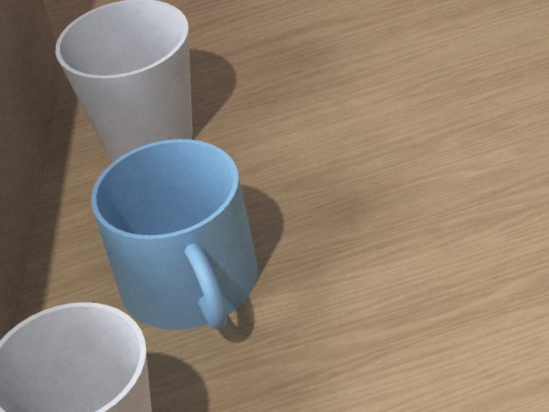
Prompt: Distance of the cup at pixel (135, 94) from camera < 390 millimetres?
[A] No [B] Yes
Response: [A]

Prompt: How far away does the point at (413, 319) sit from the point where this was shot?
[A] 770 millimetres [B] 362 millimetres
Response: [A]

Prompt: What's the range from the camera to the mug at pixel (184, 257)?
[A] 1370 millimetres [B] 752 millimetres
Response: [B]

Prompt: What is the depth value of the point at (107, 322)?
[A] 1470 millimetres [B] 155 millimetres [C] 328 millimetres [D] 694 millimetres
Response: [D]

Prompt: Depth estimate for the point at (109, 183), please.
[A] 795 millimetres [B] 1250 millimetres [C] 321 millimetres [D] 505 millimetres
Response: [A]

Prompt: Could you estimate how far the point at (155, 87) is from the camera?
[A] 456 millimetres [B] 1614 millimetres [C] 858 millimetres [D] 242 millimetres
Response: [C]

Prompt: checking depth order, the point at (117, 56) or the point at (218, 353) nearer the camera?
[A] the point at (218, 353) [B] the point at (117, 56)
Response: [A]

